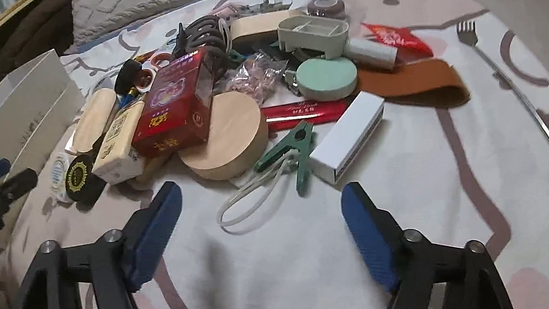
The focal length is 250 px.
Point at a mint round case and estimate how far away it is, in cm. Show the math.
Location: (325, 79)
Opposite edges: (295, 80), (357, 78)
Span in pixels = √((357 − 295)² + (80 − 78)²) = 62 px
Actual span ≈ 4.8 cm
Depth = focal length × actual span / span in pixels = 250 × 4.8 / 62 = 19.4 cm
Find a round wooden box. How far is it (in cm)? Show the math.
Location: (226, 138)
Opposite edges: (204, 178), (254, 100)
Span in pixels = √((254 − 204)² + (178 − 100)²) = 93 px
Actual span ≈ 6.4 cm
Depth = focal length × actual span / span in pixels = 250 × 6.4 / 93 = 17.2 cm
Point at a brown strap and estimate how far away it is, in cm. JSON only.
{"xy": [417, 83], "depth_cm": 16.1}
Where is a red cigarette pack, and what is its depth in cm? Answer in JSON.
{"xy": [175, 108], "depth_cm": 16.1}
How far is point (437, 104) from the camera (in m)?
0.153
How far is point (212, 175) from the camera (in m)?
0.157
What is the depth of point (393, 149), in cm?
14.3
